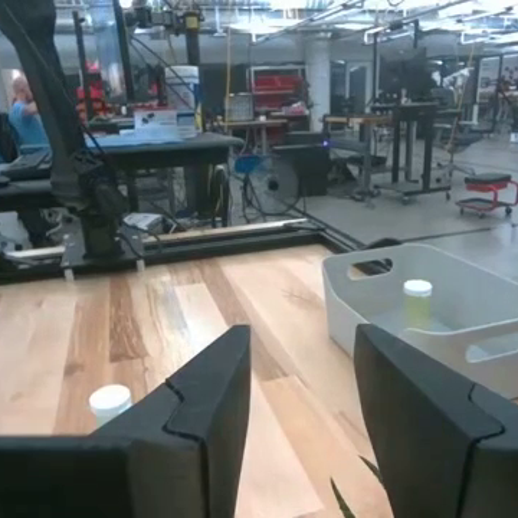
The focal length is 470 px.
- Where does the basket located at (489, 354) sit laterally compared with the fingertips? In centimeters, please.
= right by 18
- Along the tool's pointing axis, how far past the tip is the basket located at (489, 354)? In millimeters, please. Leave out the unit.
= 232
